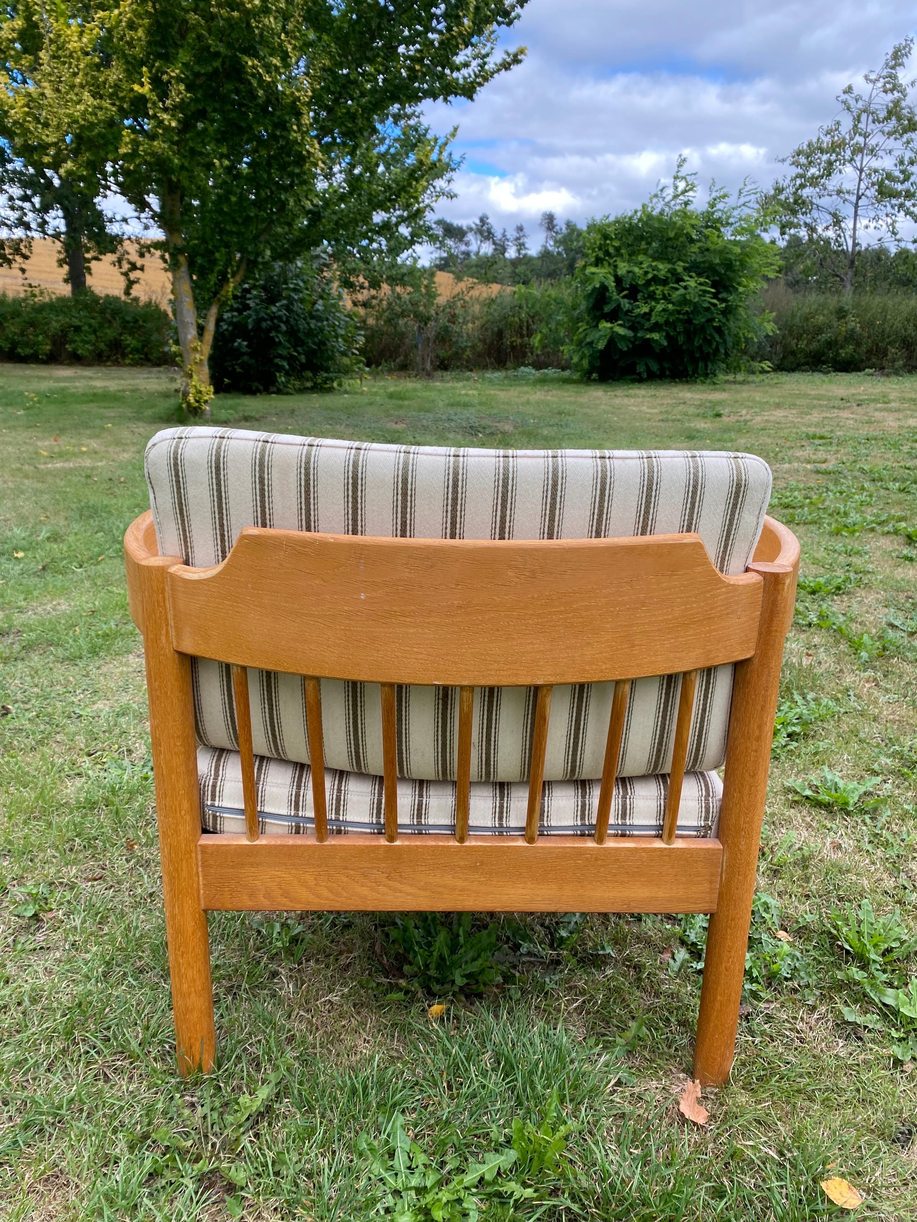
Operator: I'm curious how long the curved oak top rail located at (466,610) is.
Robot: 58.3 centimetres
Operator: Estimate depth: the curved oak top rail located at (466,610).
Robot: 100.6 centimetres
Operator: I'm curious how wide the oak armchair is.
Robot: 66.7 centimetres
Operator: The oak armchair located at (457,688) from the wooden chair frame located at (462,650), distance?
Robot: 9.5 centimetres
